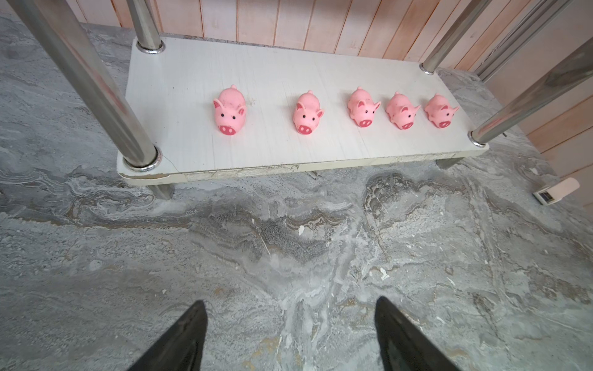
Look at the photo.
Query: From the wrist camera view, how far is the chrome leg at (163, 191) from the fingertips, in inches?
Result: Something like 7.9 in.
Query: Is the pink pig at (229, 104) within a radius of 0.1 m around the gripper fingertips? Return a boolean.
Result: false
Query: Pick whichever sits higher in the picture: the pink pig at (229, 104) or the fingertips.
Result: In the picture, the pink pig at (229, 104) appears higher than the fingertips.
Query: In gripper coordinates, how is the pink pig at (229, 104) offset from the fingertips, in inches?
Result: Go 2.4 in left, 2.6 in up and 6.3 in forward.
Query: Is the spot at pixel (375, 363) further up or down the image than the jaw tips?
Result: The spot at pixel (375, 363) is further down in the image.
